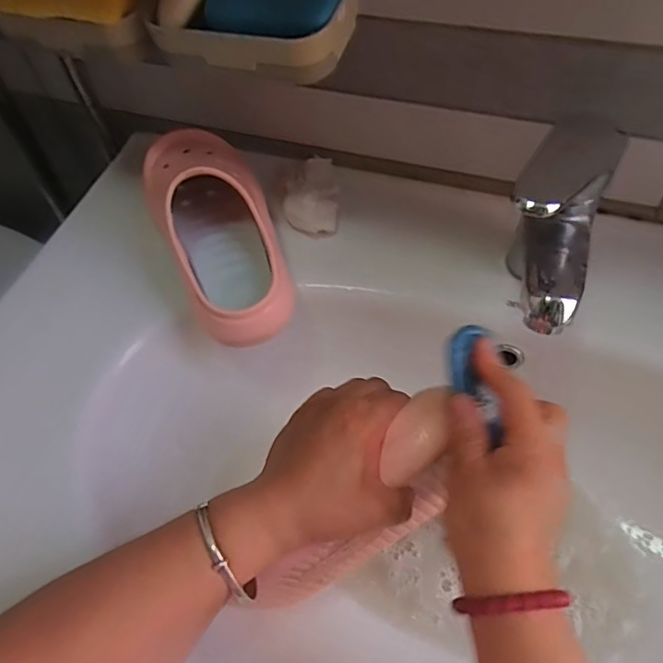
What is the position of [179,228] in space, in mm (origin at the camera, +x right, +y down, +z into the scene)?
(-127, -85, 442)

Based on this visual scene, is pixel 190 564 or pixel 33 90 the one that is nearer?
pixel 190 564

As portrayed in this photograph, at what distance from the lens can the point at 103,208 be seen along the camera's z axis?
530 millimetres

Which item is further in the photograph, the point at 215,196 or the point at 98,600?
the point at 215,196

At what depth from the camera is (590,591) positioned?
0.421m

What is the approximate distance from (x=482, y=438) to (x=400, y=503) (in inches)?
2.50

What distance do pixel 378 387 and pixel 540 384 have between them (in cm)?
16.5

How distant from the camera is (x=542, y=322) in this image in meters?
0.310

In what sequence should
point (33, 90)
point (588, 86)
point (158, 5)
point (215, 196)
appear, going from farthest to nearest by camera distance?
point (33, 90), point (215, 196), point (588, 86), point (158, 5)

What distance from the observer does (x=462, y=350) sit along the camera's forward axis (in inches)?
12.29

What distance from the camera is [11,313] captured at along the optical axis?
0.457 metres

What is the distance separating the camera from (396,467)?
1.036ft

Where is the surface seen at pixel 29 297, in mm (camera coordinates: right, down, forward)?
(-271, -29, 470)

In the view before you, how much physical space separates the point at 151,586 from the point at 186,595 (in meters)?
0.018

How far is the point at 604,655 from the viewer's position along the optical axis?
1.318 feet

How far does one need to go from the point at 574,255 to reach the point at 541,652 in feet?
0.734

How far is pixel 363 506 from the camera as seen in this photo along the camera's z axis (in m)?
0.294

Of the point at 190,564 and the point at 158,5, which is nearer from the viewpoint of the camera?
the point at 190,564

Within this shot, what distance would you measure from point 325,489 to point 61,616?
146 mm

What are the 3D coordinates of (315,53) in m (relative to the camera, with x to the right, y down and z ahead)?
(-0.009, -0.164, 0.322)

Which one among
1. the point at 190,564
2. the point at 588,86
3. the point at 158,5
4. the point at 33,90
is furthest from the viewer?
the point at 33,90

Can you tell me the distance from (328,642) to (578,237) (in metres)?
0.342

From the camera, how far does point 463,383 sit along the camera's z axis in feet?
1.018
